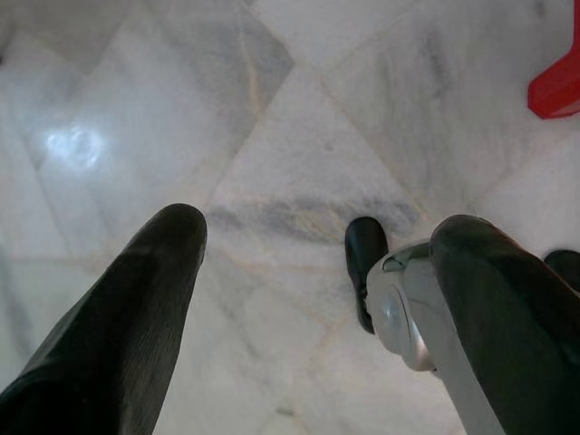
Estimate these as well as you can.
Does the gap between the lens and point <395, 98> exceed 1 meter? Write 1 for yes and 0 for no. 0
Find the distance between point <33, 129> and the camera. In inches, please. about 27.4 inches
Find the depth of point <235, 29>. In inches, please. about 25.1 inches
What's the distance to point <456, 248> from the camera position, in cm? about 8.9 centimeters
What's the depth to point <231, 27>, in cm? about 63.7 centimeters
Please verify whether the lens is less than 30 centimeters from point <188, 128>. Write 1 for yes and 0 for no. 0
